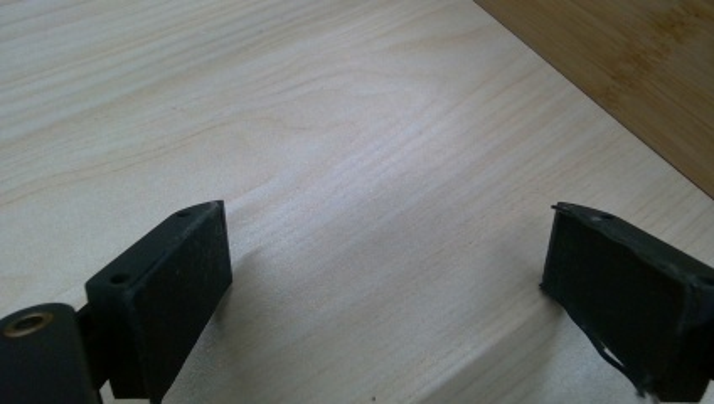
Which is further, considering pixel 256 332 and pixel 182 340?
pixel 256 332

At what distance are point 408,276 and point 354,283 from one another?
0.052 ft

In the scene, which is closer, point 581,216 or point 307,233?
point 581,216

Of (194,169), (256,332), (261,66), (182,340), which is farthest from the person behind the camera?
(261,66)

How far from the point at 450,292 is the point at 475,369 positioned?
0.021 metres

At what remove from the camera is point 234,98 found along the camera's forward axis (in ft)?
0.445

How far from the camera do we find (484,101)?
137mm

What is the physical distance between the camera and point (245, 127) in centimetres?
12.9

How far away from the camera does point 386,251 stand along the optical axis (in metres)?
0.109

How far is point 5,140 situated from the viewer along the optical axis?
4.95 inches

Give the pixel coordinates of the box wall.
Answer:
(623, 68)

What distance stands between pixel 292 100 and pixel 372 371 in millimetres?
96

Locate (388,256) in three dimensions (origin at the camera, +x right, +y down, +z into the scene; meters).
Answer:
(0.009, 0.016, 0.109)

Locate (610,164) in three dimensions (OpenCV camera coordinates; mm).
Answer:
(88, -13, 126)

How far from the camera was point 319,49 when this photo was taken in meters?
0.148

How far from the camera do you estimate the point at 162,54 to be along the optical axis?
14.6cm

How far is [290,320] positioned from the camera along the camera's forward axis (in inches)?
3.94

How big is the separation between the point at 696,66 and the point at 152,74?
0.184 metres
